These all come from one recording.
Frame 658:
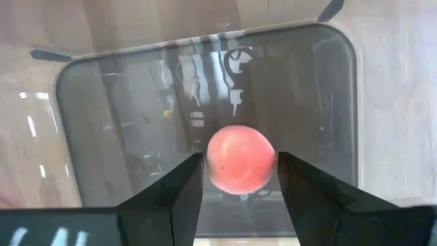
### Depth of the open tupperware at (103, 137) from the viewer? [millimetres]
139

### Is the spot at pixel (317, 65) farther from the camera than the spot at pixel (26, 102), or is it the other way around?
spot at pixel (26, 102)

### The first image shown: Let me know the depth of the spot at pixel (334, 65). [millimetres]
111

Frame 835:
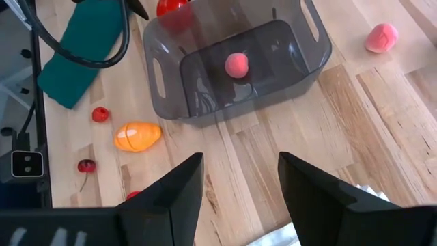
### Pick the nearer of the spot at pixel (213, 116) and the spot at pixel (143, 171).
spot at pixel (213, 116)

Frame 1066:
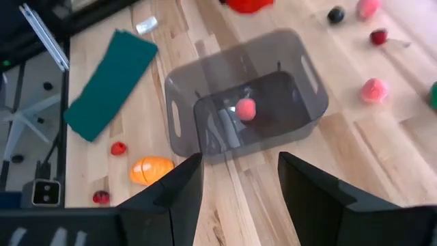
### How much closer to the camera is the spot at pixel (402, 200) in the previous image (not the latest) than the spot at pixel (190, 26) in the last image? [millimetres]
242

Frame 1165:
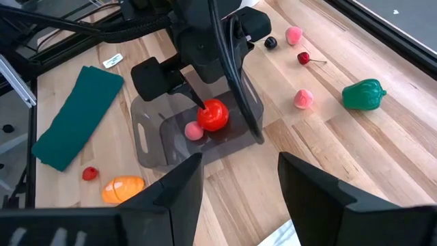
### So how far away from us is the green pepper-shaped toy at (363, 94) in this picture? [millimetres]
333

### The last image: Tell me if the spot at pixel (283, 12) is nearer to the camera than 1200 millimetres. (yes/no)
Yes.

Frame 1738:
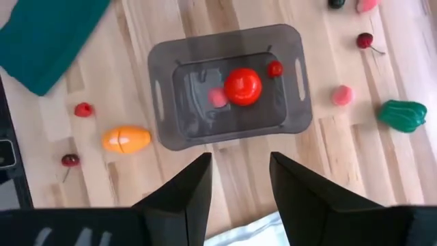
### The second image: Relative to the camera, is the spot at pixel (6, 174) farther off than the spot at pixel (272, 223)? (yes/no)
Yes.

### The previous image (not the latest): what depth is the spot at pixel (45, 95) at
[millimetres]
573

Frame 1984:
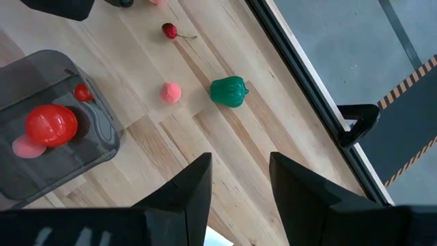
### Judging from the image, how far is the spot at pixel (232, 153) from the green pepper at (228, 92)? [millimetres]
105

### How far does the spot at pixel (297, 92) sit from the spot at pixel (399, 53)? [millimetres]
1605

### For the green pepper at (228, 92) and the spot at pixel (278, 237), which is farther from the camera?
spot at pixel (278, 237)

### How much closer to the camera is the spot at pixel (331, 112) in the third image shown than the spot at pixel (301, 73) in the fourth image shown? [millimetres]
99

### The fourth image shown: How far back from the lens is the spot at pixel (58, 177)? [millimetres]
438

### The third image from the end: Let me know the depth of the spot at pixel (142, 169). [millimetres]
403

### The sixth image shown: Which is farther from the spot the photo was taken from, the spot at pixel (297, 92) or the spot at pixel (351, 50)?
spot at pixel (351, 50)

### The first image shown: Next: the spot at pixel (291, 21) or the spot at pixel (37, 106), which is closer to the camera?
spot at pixel (291, 21)

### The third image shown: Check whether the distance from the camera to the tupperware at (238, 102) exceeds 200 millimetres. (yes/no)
Yes.

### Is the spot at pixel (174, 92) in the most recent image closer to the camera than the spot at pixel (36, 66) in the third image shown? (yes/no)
Yes.

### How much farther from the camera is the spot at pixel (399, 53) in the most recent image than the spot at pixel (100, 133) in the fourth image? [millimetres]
1035

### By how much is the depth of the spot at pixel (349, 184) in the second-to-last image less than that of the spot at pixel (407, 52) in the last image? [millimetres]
1163

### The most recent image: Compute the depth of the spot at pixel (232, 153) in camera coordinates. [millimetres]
369

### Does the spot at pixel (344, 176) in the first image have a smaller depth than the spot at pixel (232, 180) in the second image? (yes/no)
Yes.

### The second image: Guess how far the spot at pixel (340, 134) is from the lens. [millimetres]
266

